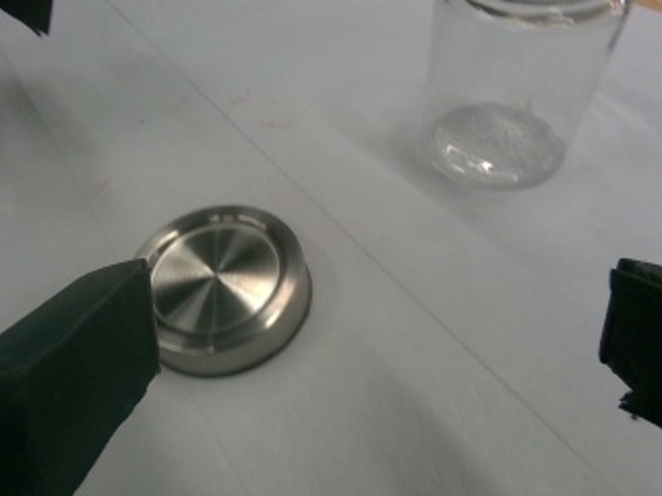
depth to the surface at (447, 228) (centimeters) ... 20.8
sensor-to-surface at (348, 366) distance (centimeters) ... 16.9
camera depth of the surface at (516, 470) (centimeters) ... 14.2
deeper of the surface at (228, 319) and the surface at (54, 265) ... surface at (54, 265)
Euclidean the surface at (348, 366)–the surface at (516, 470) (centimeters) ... 6.5
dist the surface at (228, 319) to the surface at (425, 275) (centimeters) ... 8.3
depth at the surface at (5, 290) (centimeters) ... 20.3
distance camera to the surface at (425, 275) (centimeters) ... 19.2
